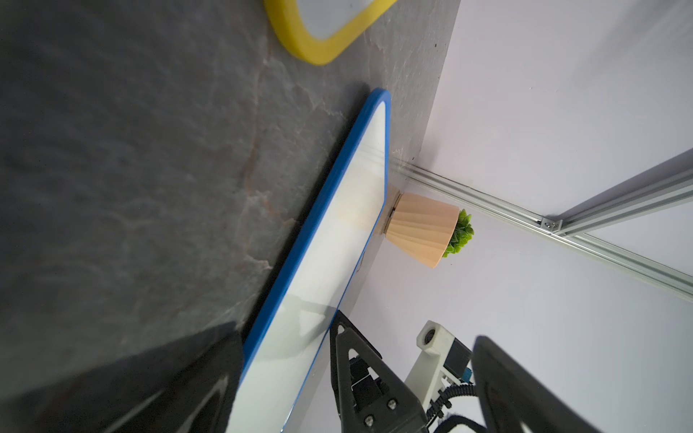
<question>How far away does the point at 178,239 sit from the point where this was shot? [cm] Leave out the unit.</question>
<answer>5.7</answer>
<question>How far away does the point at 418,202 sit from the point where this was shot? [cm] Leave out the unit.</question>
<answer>51.5</answer>
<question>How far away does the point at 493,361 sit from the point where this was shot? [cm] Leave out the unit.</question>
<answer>8.0</answer>
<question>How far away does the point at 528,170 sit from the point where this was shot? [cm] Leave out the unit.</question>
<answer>49.4</answer>
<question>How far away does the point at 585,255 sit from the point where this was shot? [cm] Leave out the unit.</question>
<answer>60.1</answer>
